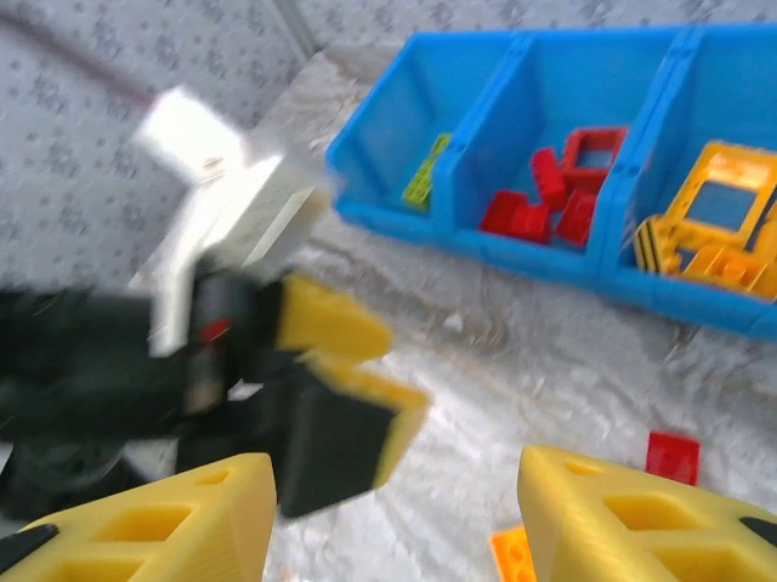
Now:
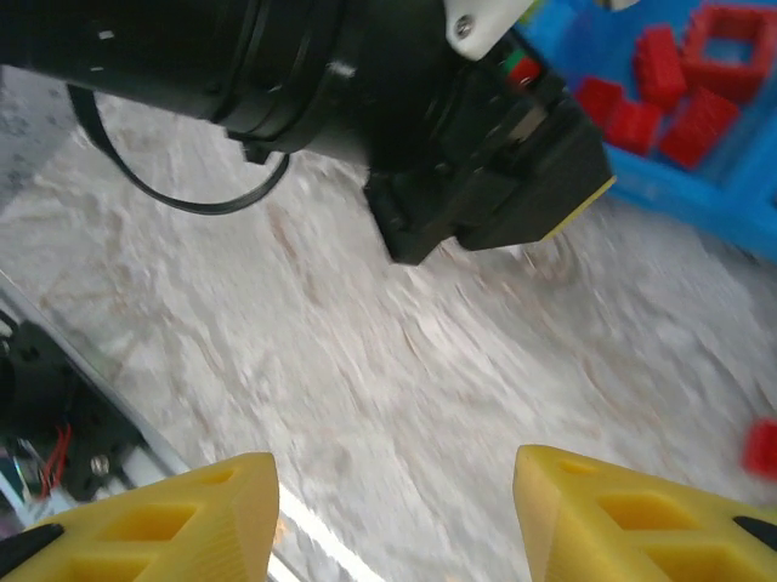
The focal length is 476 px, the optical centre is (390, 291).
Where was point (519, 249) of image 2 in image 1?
[461, 325]
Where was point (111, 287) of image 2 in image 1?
hidden
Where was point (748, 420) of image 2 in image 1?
[649, 436]
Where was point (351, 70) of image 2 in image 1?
moved
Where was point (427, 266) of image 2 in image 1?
[395, 347]
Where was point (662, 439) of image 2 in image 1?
hidden
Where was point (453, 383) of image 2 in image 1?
[418, 437]
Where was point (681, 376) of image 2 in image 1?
[593, 407]
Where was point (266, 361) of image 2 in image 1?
hidden
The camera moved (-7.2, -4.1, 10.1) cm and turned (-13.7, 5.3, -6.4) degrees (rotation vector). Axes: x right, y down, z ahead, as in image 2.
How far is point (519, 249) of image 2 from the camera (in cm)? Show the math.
Same point in image 1: (461, 325)
Lens distortion: small
Corrected for the turn = (461, 325) rotated by (13.7, -5.3, 6.4) degrees = (419, 216)
Shift in x = 419 - 519 = -100 px
Pixels from centre = 419 - 390 = 29 px
Depth = (focal length * move right - pixels from centre * move ahead) / shift = (476 * (-7.2) - 29 * 10.1) / (-100) = (-3427.2 - 292.9) / (-100) = -3720.1 / (-100) = 37.2 cm
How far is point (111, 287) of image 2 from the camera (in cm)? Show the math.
Same point in image 1: hidden, so can't triangulate
Depth ~ 46.8 cm
